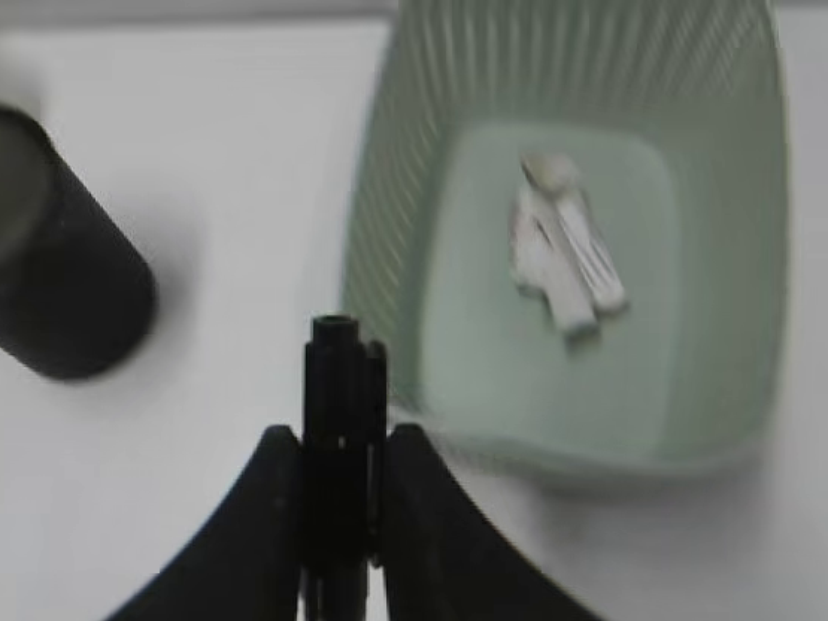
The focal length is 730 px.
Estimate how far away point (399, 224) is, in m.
0.316
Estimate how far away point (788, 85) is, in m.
0.352
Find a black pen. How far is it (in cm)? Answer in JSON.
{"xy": [337, 494], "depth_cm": 11.3}
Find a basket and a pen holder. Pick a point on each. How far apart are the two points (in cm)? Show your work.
Basket: pixel (709, 433), depth ≈ 27.4 cm
Pen holder: pixel (9, 241), depth ≈ 28.7 cm
Difference across the image ≈ 27.6 cm
Depth difference = 28.7 − 27.4 = 1.3 cm
Distance = √(difference across the image² + depth difference²) = √(27.6² + 1.3²) = 27.6 cm
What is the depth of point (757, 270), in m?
0.281
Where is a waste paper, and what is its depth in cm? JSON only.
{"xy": [563, 258], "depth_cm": 31.2}
